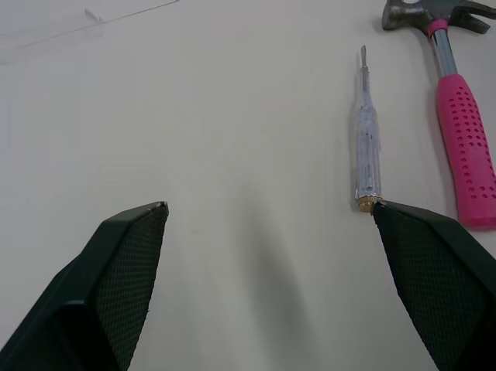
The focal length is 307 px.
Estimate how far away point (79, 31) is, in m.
0.275
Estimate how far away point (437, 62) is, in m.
0.212
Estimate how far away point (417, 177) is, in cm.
17.7
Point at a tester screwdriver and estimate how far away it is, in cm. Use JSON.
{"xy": [367, 163], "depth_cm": 17.2}
